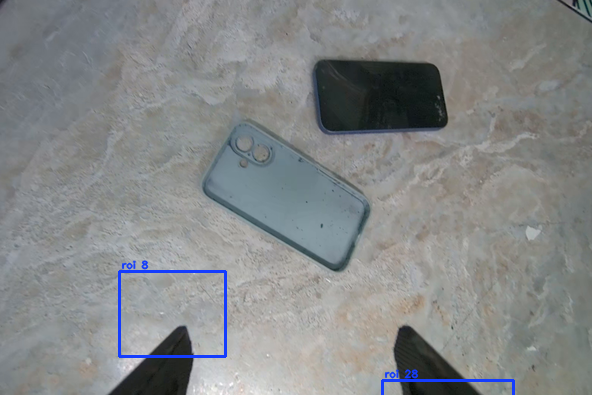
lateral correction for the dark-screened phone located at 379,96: right
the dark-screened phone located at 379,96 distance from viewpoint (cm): 27
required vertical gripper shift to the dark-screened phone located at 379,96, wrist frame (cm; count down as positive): -5
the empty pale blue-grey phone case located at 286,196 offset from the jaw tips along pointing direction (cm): 15
